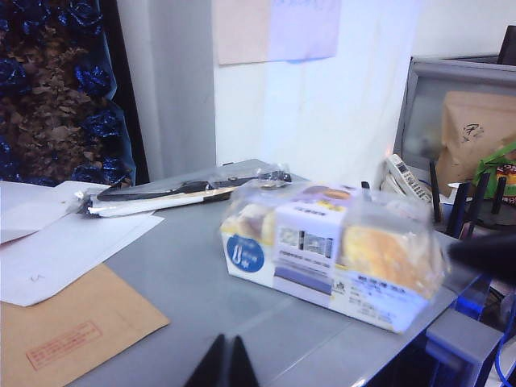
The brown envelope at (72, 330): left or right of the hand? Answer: left
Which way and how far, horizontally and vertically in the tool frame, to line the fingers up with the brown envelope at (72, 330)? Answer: 10.1 cm to the left / 9.1 cm down
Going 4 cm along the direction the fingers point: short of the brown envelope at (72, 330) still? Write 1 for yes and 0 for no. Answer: 1
